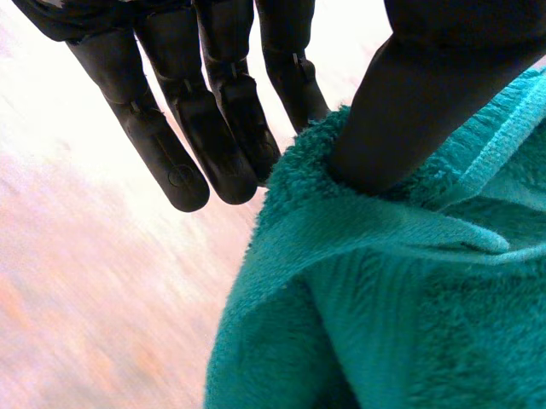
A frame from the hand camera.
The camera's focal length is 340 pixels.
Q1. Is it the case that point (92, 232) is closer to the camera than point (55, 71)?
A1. yes

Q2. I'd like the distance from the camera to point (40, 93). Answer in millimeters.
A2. approx. 563 mm

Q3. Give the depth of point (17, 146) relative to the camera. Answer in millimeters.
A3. approx. 525 mm

